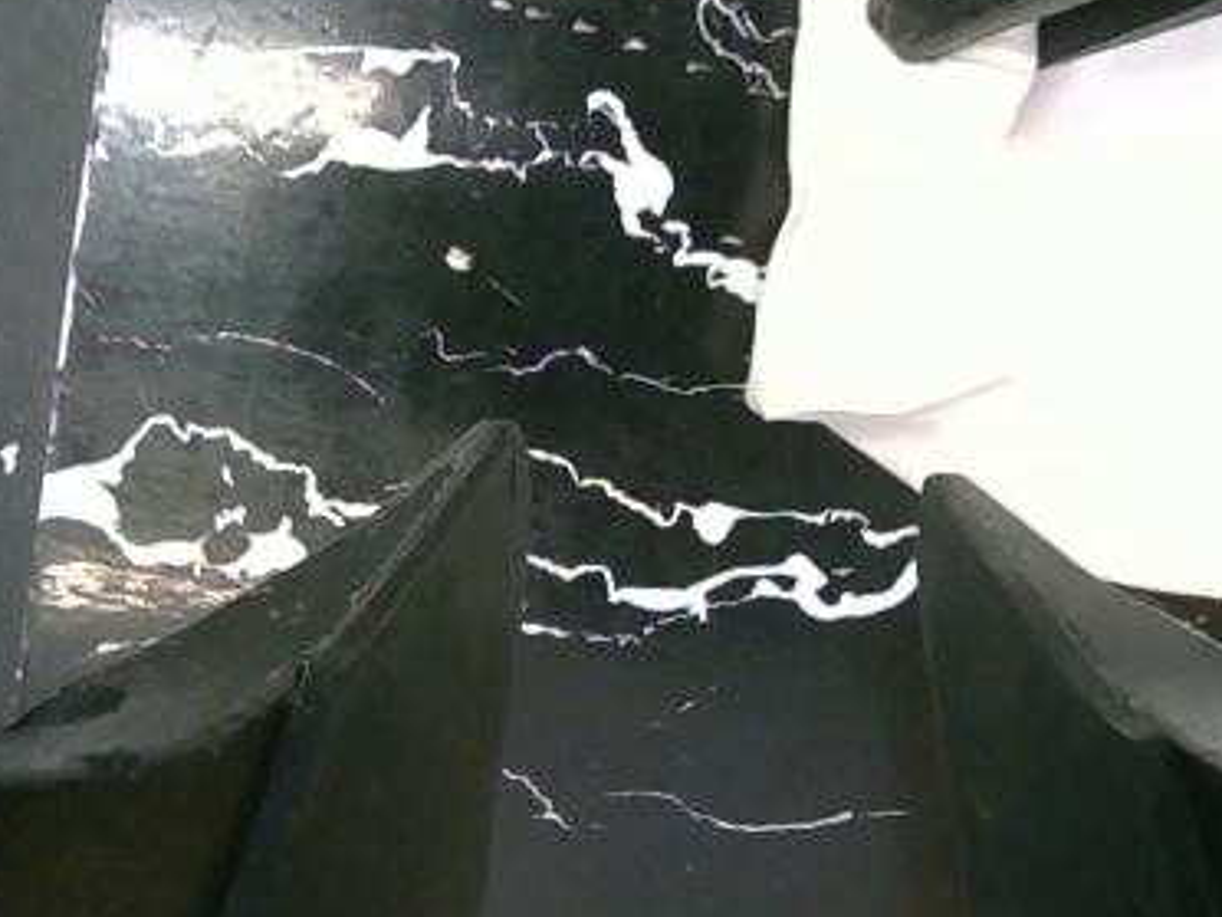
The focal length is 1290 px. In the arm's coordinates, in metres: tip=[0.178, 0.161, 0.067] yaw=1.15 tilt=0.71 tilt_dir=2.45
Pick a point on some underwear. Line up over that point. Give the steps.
Underwear: pixel (1141, 320)
Going straight down, the gripper lands at: (631, 388)
Gap right in the picture ≈ 0.085 m
Gap up in the picture ≈ 0.008 m
Picture right, in the arm's axes = (cos(yaw), sin(yaw)) = (cos(1.15), sin(1.15)) = (0.408, 0.913)
Picture up, in the arm's axes = (-sin(yaw), cos(yaw)) = (-0.913, 0.408)
Move = gap right · picture right + gap up · picture up = 0.085 · (0.408, 0.913) + 0.008 · (-0.913, 0.408) = (0.027, 0.081) m
Goal = tip + move = (0.178, 0.161) + (0.027, 0.081) = (0.205, 0.242) m
Length of the move = √(0.027² + 0.081²) = 0.085 m
Already lined up (within 0.02 m)? 0.085 ≥ 0.02, so no
